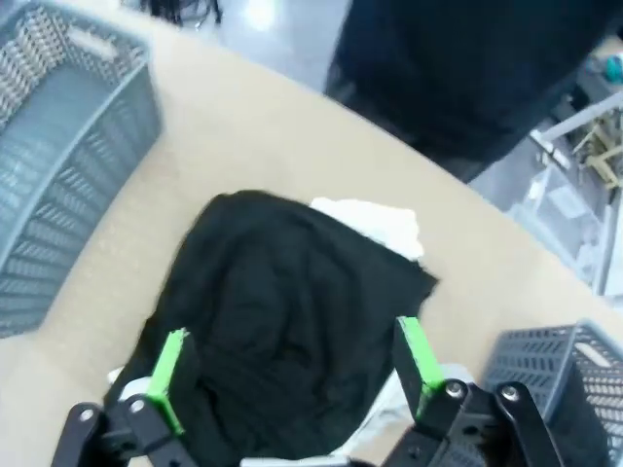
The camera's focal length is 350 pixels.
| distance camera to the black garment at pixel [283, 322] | 26.9 cm |
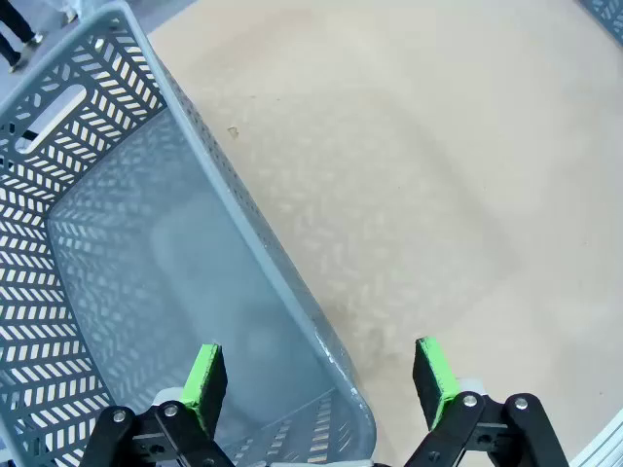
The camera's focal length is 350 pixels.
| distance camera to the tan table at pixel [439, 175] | 25.2 cm |
